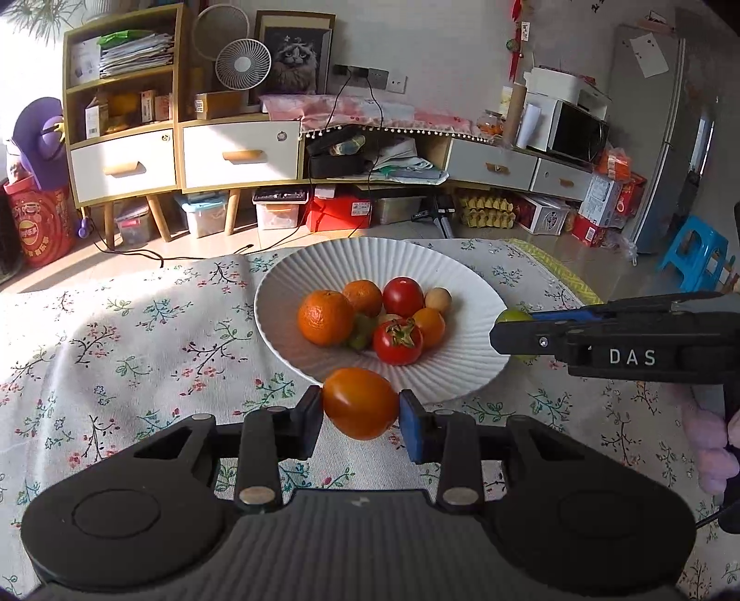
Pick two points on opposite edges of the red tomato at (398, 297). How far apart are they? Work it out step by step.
Physical size: about 3.5 cm
Edge pixels: (383, 297), (423, 297)
Size in pixels = 423 - 383 = 40 px
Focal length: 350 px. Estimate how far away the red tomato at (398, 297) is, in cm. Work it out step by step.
Depth = focal length * physical size / size in pixels = 350 * 3.5 / 40 = 30.6 cm
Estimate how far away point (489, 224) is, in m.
1.414
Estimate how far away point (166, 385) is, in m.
0.229
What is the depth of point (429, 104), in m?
1.247
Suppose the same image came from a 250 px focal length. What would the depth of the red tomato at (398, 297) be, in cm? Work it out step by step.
Depth = focal length * physical size / size in pixels = 250 * 3.5 / 40 = 21.9 cm
